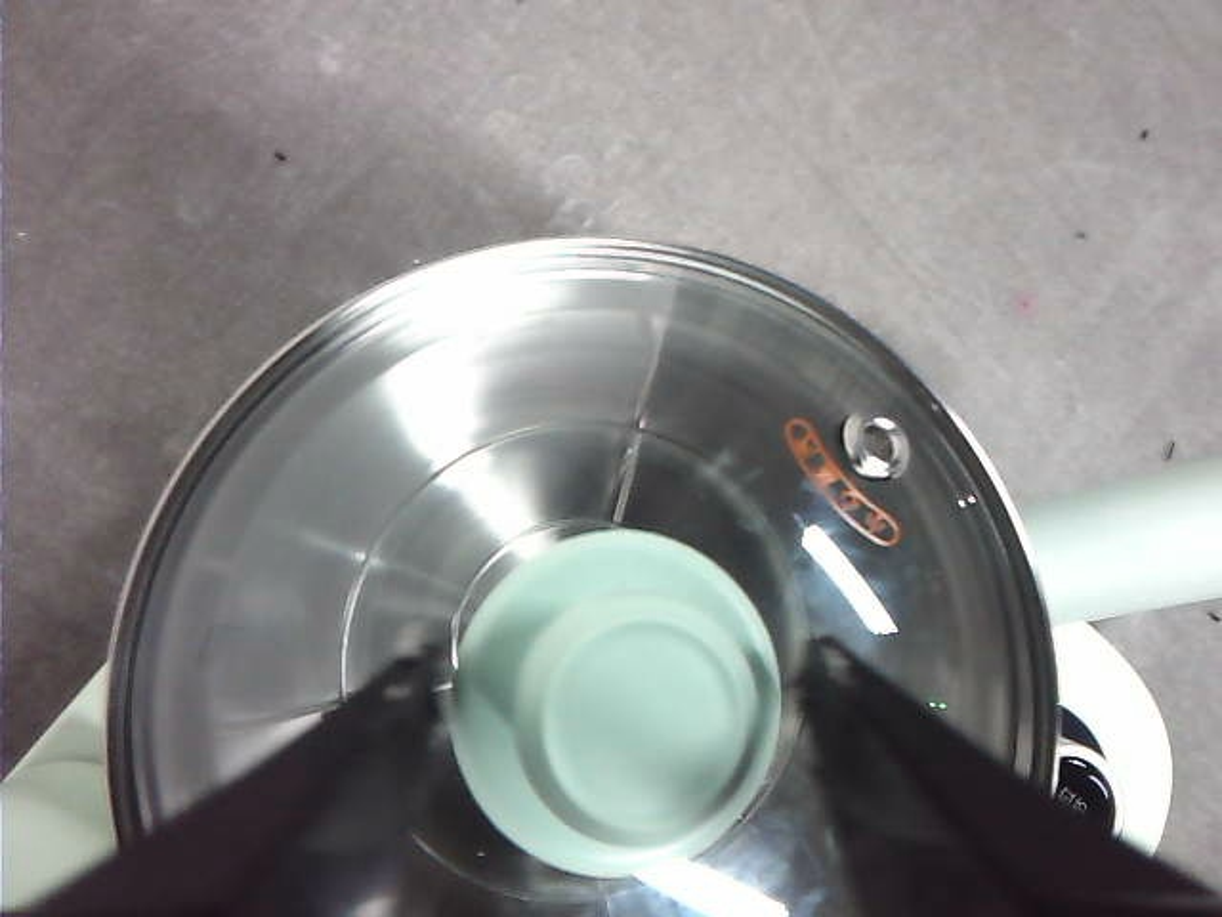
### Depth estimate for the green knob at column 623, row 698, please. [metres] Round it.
0.10 m from the camera.

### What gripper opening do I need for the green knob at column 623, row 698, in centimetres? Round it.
roughly 5 cm

